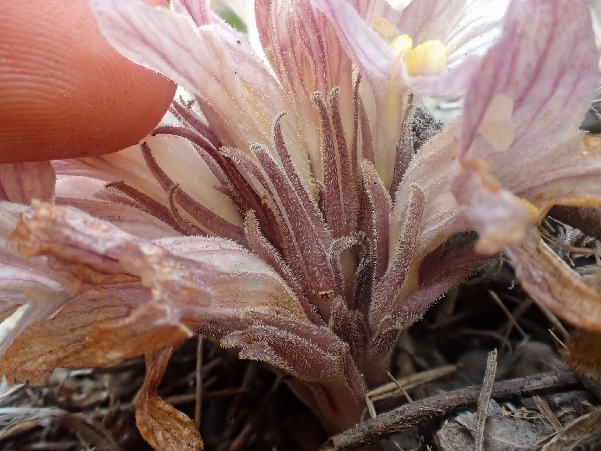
(1) Which of the purple veined petal @ (159, 269) and the thin dry stick @ (199, 383) is at the front, depth-wise?
Solution: The purple veined petal.
(2) What's the actual width across the purple veined petal @ (159, 269)?
Solution: 8 millimeters.
